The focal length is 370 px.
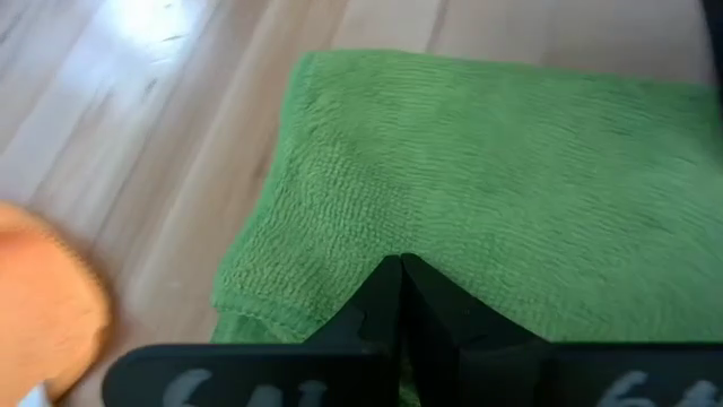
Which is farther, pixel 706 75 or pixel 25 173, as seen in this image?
pixel 25 173

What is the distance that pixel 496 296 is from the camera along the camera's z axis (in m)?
0.10

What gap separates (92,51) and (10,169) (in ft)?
0.26

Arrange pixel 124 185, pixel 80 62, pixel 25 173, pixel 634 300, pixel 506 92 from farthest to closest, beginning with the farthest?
pixel 80 62 → pixel 25 173 → pixel 124 185 → pixel 506 92 → pixel 634 300

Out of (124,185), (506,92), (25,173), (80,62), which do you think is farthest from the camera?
(80,62)

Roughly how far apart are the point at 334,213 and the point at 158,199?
8.3 cm

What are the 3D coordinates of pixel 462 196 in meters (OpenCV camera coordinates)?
(0.031, -0.004, 0.116)

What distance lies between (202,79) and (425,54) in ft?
0.35

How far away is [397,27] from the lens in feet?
0.50

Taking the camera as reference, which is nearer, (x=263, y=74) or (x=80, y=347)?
(x=80, y=347)

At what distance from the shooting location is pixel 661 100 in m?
0.11

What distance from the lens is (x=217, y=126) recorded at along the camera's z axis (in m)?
0.16

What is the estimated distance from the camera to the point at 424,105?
132 millimetres

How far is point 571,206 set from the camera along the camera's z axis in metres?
0.11

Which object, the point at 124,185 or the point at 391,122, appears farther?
the point at 124,185

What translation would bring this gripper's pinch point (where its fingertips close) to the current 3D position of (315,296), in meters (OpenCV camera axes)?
(-0.026, 0.009, 0.005)

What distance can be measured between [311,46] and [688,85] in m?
0.14

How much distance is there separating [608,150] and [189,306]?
14.8cm

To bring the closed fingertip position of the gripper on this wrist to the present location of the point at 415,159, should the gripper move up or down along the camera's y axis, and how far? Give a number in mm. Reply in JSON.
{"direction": "up", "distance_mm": 35}

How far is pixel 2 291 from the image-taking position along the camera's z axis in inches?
6.02

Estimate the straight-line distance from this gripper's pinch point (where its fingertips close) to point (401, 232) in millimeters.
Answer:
14

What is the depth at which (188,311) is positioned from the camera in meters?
0.13

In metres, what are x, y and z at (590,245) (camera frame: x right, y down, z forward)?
(0.063, 0.011, 0.101)

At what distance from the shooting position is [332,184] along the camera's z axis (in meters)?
0.13

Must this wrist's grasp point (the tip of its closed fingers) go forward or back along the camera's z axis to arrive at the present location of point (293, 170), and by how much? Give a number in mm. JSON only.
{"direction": "forward", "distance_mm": 24}

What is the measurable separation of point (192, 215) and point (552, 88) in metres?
0.14

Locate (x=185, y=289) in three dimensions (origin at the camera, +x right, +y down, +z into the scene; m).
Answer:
(-0.066, 0.030, 0.134)
